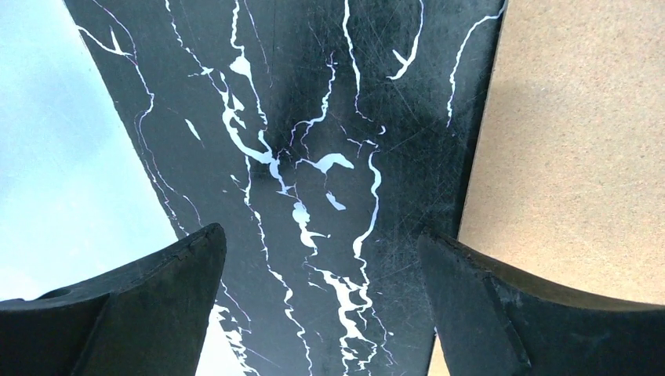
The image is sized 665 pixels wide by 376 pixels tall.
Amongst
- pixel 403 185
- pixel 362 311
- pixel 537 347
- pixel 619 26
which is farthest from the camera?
pixel 362 311

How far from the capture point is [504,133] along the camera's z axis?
115mm

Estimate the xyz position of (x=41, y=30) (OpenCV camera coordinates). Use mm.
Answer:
(-113, -64, 133)

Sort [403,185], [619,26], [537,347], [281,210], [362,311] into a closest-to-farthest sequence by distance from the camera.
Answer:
[537,347] → [619,26] → [403,185] → [281,210] → [362,311]

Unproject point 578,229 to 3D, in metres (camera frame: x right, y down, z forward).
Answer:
(0.098, 0.015, 0.130)

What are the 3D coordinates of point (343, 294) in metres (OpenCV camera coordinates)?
(0.010, 0.057, 0.189)

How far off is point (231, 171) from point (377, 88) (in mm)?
76

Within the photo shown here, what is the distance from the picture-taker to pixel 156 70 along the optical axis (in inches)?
5.21

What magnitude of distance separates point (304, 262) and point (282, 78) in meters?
0.098

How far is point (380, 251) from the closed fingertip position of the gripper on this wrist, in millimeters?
33

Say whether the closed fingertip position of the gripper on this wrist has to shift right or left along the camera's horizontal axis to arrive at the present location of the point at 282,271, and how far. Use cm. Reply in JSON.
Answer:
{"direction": "left", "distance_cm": 2.2}

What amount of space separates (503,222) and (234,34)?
125mm

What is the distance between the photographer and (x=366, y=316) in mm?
196

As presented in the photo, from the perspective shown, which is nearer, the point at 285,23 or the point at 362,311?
the point at 285,23

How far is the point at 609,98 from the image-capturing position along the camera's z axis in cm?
10.1

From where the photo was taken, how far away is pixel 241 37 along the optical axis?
0.117 meters

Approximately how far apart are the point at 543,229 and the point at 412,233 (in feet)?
0.169

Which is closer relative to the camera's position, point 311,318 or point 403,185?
point 403,185

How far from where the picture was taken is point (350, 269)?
175 millimetres

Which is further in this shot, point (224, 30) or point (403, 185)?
point (403, 185)

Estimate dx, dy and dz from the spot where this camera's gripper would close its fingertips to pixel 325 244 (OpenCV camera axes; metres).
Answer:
(0.002, 0.009, 0.019)

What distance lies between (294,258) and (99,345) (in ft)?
0.385

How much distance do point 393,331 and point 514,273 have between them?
0.413ft

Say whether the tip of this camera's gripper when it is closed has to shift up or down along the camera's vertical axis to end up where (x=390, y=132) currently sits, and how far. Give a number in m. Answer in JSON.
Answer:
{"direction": "up", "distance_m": 0.039}

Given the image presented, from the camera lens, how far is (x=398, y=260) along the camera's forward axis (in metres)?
0.163

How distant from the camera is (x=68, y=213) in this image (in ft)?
0.582

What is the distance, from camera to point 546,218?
0.131m
